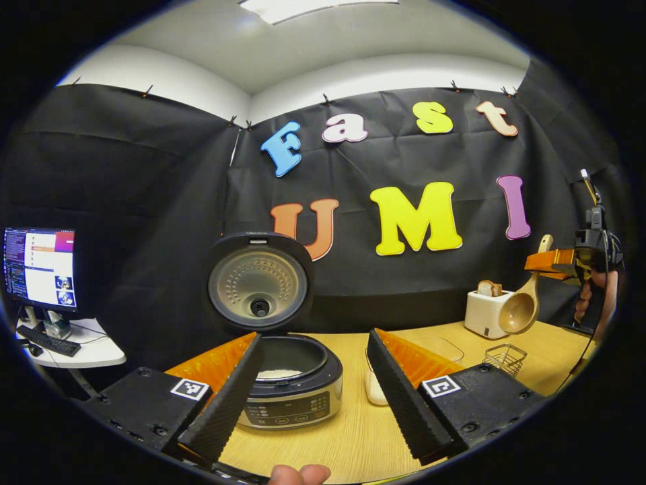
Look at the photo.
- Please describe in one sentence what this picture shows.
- A fisheye view shows an open gripper in front of a wooden table with an open rice cooker, a white toaster and a wire basket, while a wooden ladle is held by another gripper at the right and colourful letters hang on a black backdrop.
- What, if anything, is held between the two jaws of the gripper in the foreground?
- Nothing; the jaws are open.
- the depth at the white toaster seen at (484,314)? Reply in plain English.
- Along the camera's viewing axis, the white toaster seen at (484,314) is 48.8 cm out.
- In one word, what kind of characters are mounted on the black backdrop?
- Letters
